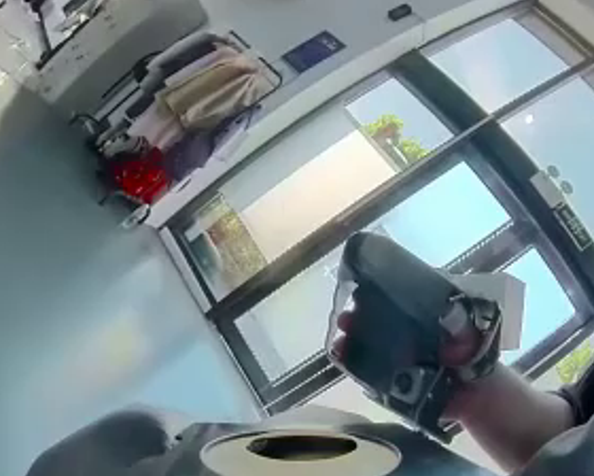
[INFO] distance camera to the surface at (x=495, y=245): 2.1m
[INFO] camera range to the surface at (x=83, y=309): 1.3m
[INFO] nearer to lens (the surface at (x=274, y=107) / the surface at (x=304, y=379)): The surface at (x=304, y=379)
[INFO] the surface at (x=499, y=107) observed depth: 2.4m
